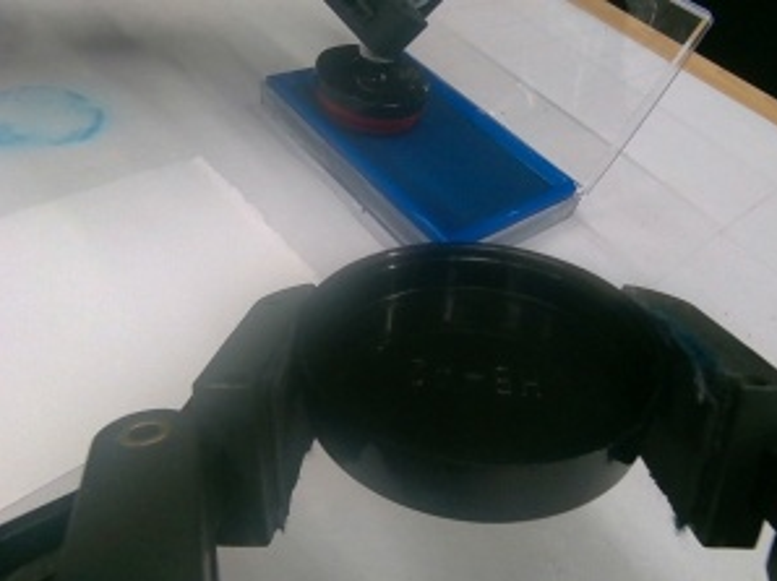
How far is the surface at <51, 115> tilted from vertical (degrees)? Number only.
90

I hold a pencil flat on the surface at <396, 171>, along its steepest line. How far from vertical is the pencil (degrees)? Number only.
89

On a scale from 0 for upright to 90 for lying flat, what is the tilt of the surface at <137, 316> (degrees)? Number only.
90

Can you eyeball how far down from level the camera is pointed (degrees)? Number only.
47

